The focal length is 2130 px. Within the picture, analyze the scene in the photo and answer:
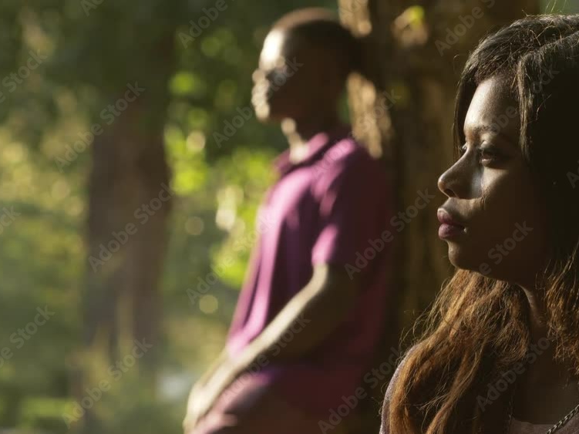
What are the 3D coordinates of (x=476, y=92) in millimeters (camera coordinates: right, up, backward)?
(319, 213, -3635)

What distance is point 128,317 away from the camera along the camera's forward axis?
22.6 metres

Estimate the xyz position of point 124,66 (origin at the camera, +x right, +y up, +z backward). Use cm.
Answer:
(-145, 132, -1880)

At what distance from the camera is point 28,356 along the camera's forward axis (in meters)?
25.7

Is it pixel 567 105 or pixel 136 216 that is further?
pixel 136 216

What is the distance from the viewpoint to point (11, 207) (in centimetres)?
3057

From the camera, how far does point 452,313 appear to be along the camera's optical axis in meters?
3.94

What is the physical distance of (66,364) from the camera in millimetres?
25855

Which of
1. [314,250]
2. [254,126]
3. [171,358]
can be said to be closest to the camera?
[314,250]

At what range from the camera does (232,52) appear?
20.2 meters

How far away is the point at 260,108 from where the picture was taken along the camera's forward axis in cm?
781

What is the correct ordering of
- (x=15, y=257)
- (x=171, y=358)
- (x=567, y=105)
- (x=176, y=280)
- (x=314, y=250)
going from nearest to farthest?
1. (x=567, y=105)
2. (x=314, y=250)
3. (x=15, y=257)
4. (x=176, y=280)
5. (x=171, y=358)

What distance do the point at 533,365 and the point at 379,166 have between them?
12.8ft

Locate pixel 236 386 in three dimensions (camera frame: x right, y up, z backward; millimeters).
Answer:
(-179, -569, -7165)

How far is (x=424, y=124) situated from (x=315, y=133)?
0.70 metres

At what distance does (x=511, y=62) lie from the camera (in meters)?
3.57

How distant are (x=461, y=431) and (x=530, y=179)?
0.49m

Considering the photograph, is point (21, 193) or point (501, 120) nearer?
point (501, 120)

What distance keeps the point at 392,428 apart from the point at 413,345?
0.80ft

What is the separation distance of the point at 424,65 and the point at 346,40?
0.36m

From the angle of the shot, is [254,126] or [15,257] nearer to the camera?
[254,126]

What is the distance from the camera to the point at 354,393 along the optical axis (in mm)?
7441

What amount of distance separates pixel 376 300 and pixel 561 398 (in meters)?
4.04
